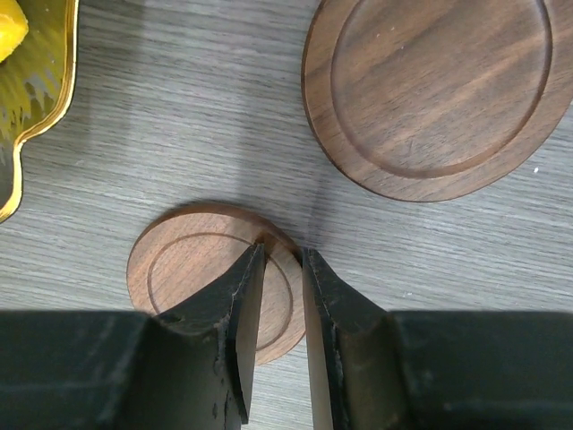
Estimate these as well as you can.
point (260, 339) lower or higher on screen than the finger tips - Lower
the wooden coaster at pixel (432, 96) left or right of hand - Right
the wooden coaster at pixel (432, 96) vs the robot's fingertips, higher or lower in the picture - Higher
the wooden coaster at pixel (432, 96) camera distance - 12 centimeters
